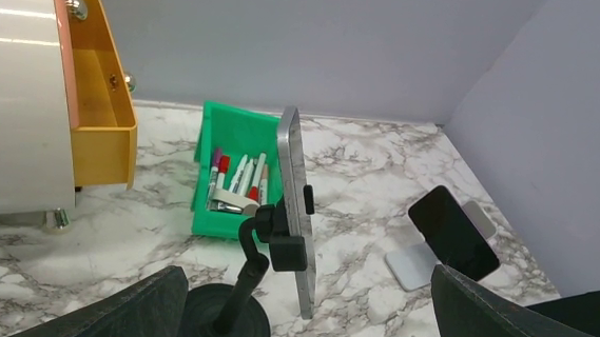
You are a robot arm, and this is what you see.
- Imagine arms parked at each side of the frame. Which arm, right or left, would need to stretch more to reach the dark phone?
- Left.
- Were the dark phone exchanged with an item placed at the very middle of the picture, in which direction, left or right, would the item be carried?
- Right.
